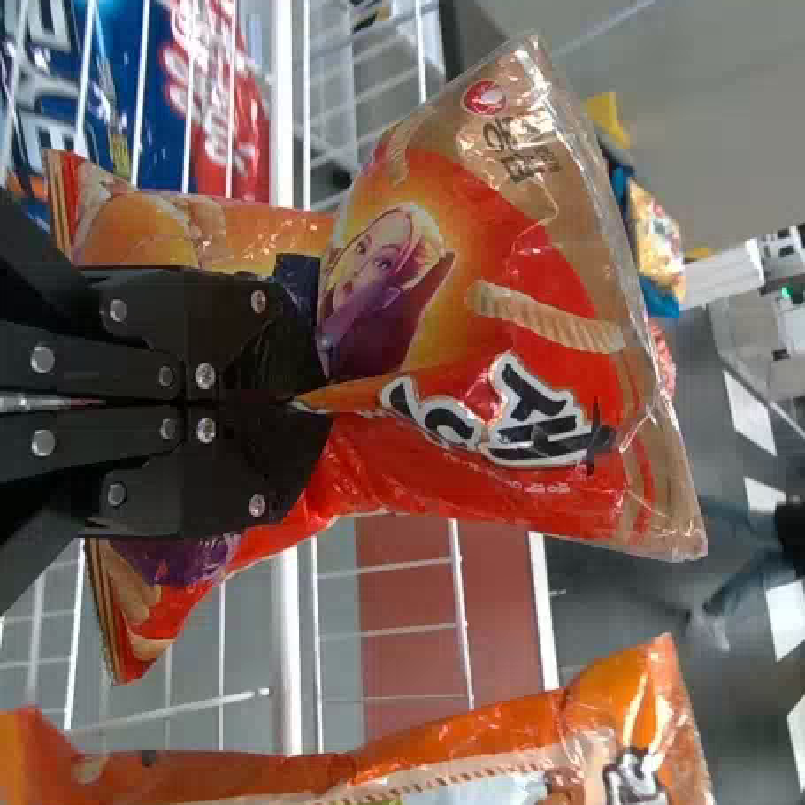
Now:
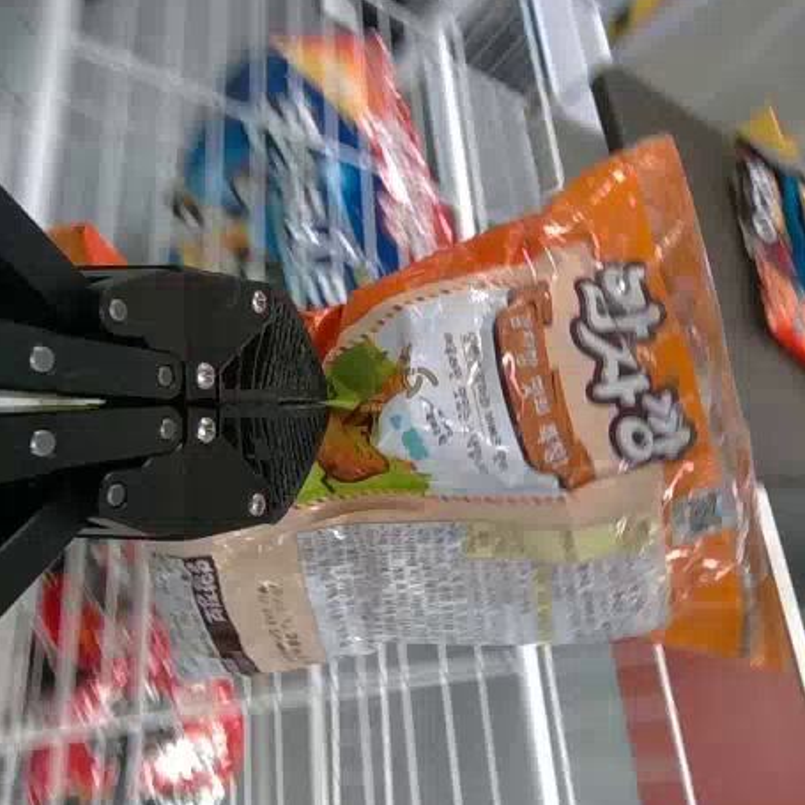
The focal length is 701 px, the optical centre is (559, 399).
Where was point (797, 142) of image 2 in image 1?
[629, 135]
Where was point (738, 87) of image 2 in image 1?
[584, 61]
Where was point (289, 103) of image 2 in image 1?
out of view
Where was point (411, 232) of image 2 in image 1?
[204, 104]
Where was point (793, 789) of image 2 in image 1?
hidden
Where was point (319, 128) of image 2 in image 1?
out of view
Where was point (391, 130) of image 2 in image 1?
out of view
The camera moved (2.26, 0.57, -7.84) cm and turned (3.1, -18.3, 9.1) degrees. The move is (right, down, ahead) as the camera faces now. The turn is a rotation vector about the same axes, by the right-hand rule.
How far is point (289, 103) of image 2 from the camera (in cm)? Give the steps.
Same point in image 1: out of view, so can't triangulate
Depth by eye ~ 48.8 cm
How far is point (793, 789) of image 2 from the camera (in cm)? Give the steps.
Same point in image 1: hidden, so can't triangulate
Depth by eye ~ 201.8 cm
